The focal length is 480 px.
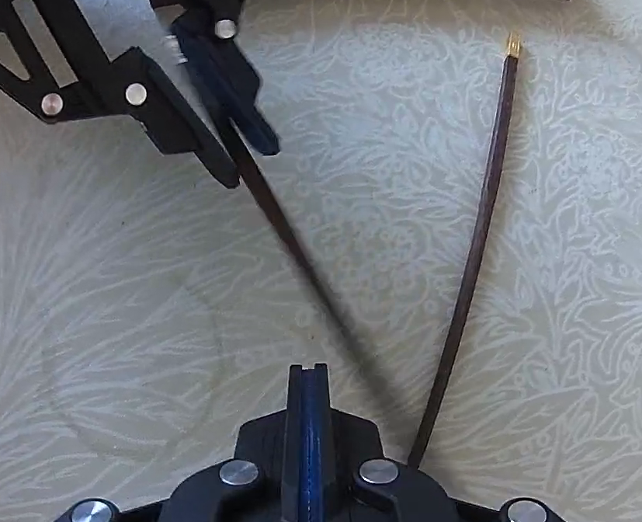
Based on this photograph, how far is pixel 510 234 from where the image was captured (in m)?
0.216

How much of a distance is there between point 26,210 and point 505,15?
304mm

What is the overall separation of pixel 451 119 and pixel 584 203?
0.278ft

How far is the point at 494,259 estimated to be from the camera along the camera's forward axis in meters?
0.211

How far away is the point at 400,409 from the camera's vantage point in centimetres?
18.8

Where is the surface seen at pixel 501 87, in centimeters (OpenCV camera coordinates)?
(10.2, -9.7, 24.2)

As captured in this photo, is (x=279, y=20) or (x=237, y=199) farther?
(x=279, y=20)

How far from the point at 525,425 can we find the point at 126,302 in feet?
0.601

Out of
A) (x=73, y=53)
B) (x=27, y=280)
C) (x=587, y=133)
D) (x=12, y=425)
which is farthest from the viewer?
(x=587, y=133)

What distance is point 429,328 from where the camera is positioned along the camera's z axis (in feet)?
0.654

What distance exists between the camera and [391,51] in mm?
244

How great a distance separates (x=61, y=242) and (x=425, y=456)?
187 mm

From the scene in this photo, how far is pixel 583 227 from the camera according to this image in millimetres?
221

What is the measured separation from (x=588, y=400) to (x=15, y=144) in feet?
1.042

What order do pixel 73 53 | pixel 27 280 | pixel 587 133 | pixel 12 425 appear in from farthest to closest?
pixel 587 133 → pixel 27 280 → pixel 12 425 → pixel 73 53

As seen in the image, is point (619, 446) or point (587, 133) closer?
point (619, 446)

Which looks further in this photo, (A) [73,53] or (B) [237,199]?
(B) [237,199]

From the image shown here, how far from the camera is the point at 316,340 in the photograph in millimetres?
195

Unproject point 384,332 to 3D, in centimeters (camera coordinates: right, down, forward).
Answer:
(2.7, 3.0, 19.8)

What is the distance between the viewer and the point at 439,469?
0.595ft

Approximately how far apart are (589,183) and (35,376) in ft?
0.961

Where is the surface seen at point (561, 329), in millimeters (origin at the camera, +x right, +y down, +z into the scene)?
(114, 33, 204)

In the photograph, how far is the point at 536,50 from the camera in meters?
0.256
